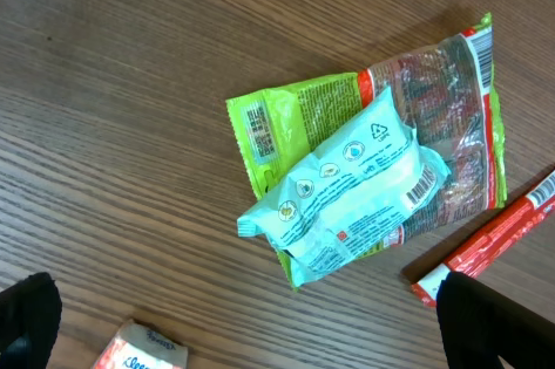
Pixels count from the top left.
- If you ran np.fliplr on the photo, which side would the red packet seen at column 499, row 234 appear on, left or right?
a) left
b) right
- a)
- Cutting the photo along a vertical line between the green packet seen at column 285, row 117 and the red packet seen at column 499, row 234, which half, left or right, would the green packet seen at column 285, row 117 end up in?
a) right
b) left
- b)
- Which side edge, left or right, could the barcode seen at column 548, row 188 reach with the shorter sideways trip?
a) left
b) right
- b)
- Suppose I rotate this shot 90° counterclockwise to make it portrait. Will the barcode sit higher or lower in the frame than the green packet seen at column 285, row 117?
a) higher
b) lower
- a)
